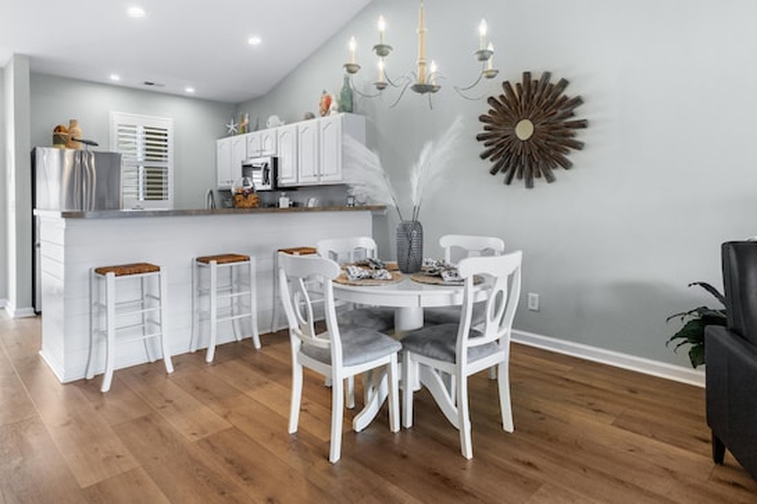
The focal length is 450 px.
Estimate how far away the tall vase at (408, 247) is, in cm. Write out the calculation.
Opposite edges: (409, 220), (409, 273)
Physical size ≈ 29.9 cm
Size in the image = 273 − 220 = 53 px
Distance from the camera = focal length × physical size ÷ size in the image = 450 × 29.9 ÷ 53 = 253.9 cm
